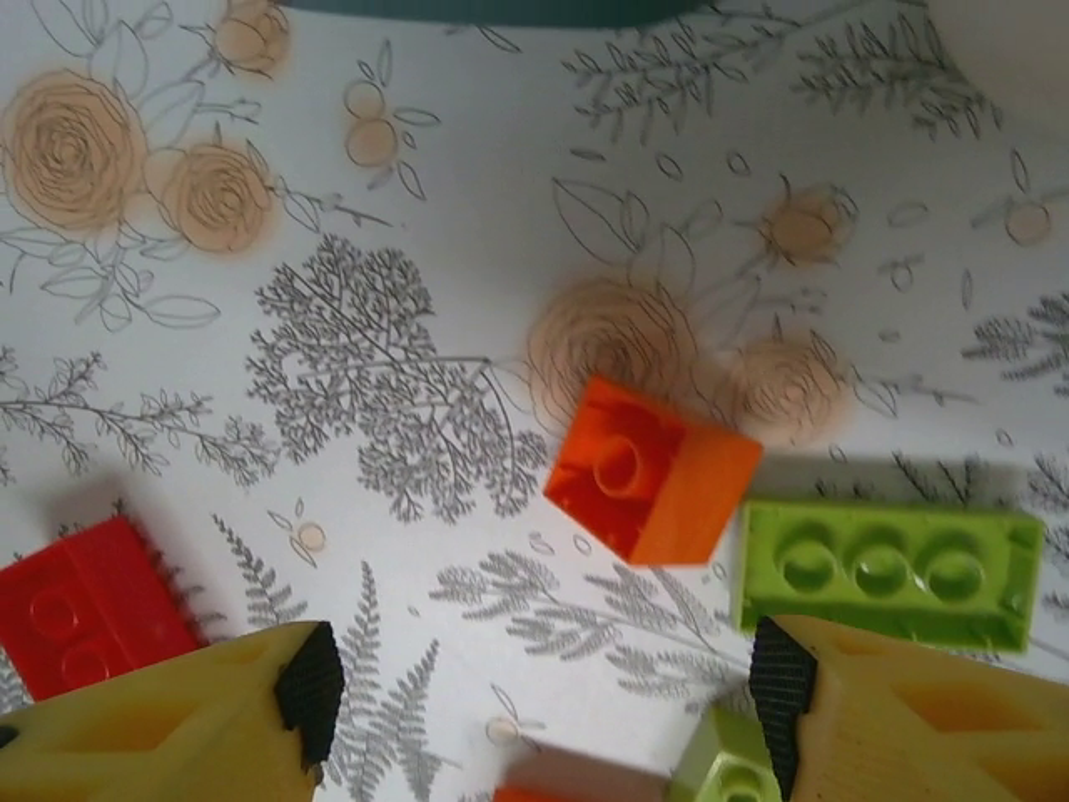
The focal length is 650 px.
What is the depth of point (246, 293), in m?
0.166
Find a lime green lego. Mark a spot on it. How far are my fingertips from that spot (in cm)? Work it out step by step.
Where the fingertips would meet: at (547, 649), depth: about 9.3 cm
Lime green lego: at (941, 577), depth: about 14.7 cm
Forward = object depth - fingertip depth = 14.7 - 9.3 = 5.4 cm
Right of the fingertips: about 9.0 cm
Down from the fingertips: about 0.5 cm
Distance = sqrt(forward^2 + right^2 + down^2) = sqrt(5.4^2 + 9.0^2 + 0.5^2) = 10.5 cm
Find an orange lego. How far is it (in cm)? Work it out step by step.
Position in the image: (655, 480)
Edge pixels: (561, 447), (728, 516)
Size in the image = sqrt((728 - 561)^2 + (516 - 447)^2) = 181 px
True size: about 4.0 cm
Depth = focal length * true size / size in the image = 650 * 4.0 / 181 = 14.4 cm
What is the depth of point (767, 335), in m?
0.153
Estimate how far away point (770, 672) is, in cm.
8.9
